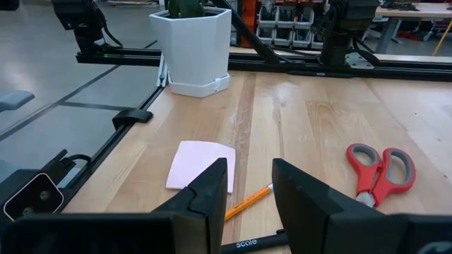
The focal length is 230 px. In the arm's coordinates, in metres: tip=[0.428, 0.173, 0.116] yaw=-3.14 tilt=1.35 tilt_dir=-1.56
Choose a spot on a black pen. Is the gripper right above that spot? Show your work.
Black pen: at (264, 243)
Going straight down, the gripper lands: below the picture
Gap right in the picture ≈ 0.018 m
Gap up in the picture ≈ 0.029 m
Picture right, in the arm's axes = (cos(yaw), sin(yaw)) = (cos(-3.14), sin(-3.14)) = (-1.000, -0.002)
Picture up, in the arm's axes = (-sin(yaw), cos(yaw)) = (0.002, -1.000)
Move = gap right * picture right + gap up * picture up = 0.018 * (-1.000, -0.002) + 0.029 * (0.002, -1.000) = (-0.018, -0.029) m
Target = tip + move = (0.428, 0.173) + (-0.018, -0.029) = (0.410, 0.144) m
Distance to move = sqrt((-0.018)^2 + (-0.029)^2) = 0.034 m
Lined up (within 0.02 m)? 0.034 >= 0.02, so no
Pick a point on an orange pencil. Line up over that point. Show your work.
Orange pencil: at (242, 205)
Going straight down, the gripper lands: below the picture
Gap right in the picture ≈ 0.001 m
Gap up in the picture ≈ 0.070 m
Picture right, in the arm's axes = (cos(yaw), sin(yaw)) = (cos(-3.14), sin(-3.14)) = (-1.000, -0.002)
Picture up, in the arm's axes = (-sin(yaw), cos(yaw)) = (0.002, -1.000)
Move = gap right * picture right + gap up * picture up = 0.001 * (-1.000, -0.002) + 0.070 * (0.002, -1.000) = (-0.001, -0.070) m
Target = tip + move = (0.428, 0.173) + (-0.001, -0.070) = (0.427, 0.103) m
Distance to move = sqrt((-0.001)^2 + (-0.070)^2) = 0.070 m
Already lined up (within 0.02 m)? 0.070 >= 0.02, so no
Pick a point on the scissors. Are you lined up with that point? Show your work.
Scissors: at (371, 196)
Going straight down, the gripper lands: below the picture
Gap right in the picture ≈ 0.138 m
Gap up in the picture ≈ 0.081 m
Picture right, in the arm's axes = (cos(yaw), sin(yaw)) = (cos(-3.14), sin(-3.14)) = (-1.000, -0.002)
Picture up, in the arm's axes = (-sin(yaw), cos(yaw)) = (0.002, -1.000)
Move = gap right * picture right + gap up * picture up = 0.138 * (-1.000, -0.002) + 0.081 * (0.002, -1.000) = (-0.138, -0.081) m
Target = tip + move = (0.428, 0.173) + (-0.138, -0.081) = (0.290, 0.092) m
Distance to move = sqrt((-0.138)^2 + (-0.081)^2) = 0.160 m
Lined up (within 0.02 m)? 0.160 >= 0.02, so no
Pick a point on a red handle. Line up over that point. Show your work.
Red handle: at (366, 170)
Going straight down, the gripper lands: below the picture
Gap right in the picture ≈ 0.148 m
Gap up in the picture ≈ 0.114 m
Picture right, in the arm's axes = (cos(yaw), sin(yaw)) = (cos(-3.14), sin(-3.14)) = (-1.000, -0.002)
Picture up, in the arm's axes = (-sin(yaw), cos(yaw)) = (0.002, -1.000)
Move = gap right * picture right + gap up * picture up = 0.148 * (-1.000, -0.002) + 0.114 * (0.002, -1.000) = (-0.148, -0.114) m
Target = tip + move = (0.428, 0.173) + (-0.148, -0.114) = (0.280, 0.059) m
Distance to move = sqrt((-0.148)^2 + (-0.114)^2) = 0.187 m
Already lined up (within 0.02 m)? 0.187 >= 0.02, so no
